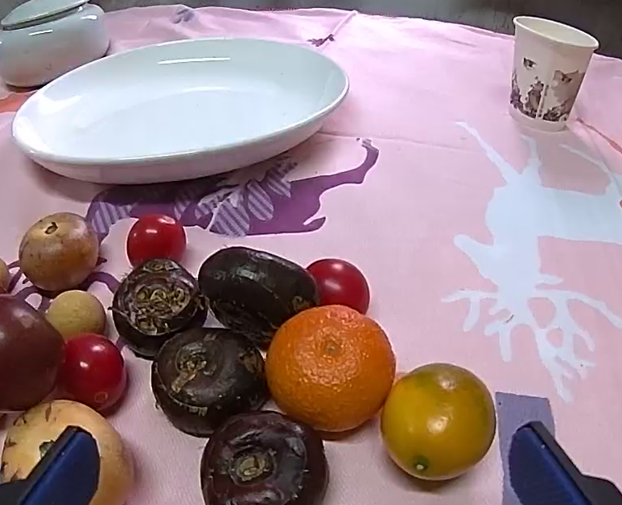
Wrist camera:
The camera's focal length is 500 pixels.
Euclidean the dark fruit at x=264, y=474–the surface at x=405, y=131 - 28 centimetres
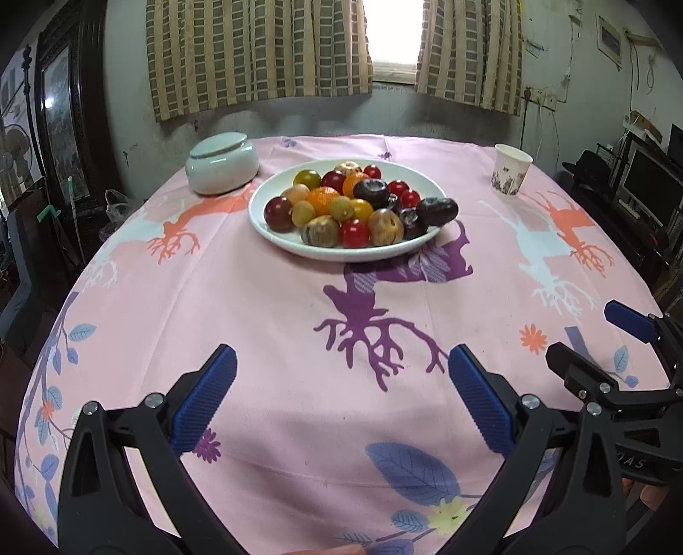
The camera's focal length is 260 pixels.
Euclidean the pale lidded jar at x=222, y=164–the surface at x=479, y=347 - 43 centimetres
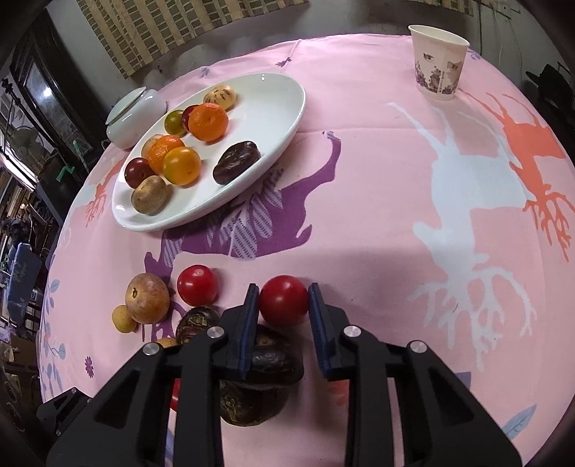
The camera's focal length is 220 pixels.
Euclidean the surface at x=382, y=322–the surface at x=340, y=132 - 17 centimetres
